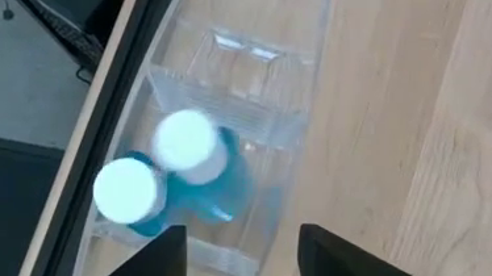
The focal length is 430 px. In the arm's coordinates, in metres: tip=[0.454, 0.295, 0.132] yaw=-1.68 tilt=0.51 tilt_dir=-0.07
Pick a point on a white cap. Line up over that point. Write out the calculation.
White cap: pixel (200, 161)
Where the gripper would land: (226, 235)
Offset right in the image ≈ -0.011 m
Offset up in the image ≈ 0.026 m
Image right, in the arm's axes = (cos(yaw), sin(yaw)) = (cos(-1.68), sin(-1.68)) = (-0.109, -0.994)
Image up, in the arm's axes = (-sin(yaw), cos(yaw)) = (0.994, -0.109)
Move = offset right · image right + offset up · image up = -0.011 · (-0.109, -0.994) + 0.026 · (0.994, -0.109) = (0.027, 0.008) m
New position = tip + move = (0.454, 0.295) + (0.027, 0.008) = (0.481, 0.303) m
Length of the move = √(0.027² + 0.008²) = 0.028 m
Already lined up (within 0.02 m)? 0.028 ≥ 0.02, so no
